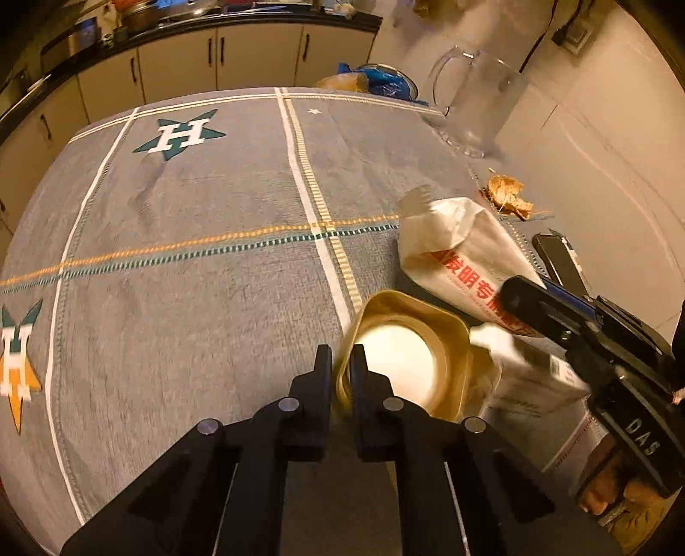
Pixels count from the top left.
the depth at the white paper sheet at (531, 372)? Estimated at 10.2 centimeters.
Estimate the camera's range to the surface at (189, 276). I'd say 14.3 centimeters.
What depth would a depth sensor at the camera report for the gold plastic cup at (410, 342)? Roughly 13.8 centimeters.
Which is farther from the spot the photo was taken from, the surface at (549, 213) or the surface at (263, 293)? My answer is the surface at (549, 213).
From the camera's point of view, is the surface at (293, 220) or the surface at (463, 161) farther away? The farther one is the surface at (463, 161).
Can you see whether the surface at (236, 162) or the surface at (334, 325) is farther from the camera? That's the surface at (236, 162).
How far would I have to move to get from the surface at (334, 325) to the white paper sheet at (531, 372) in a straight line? I get 11.2 centimeters.
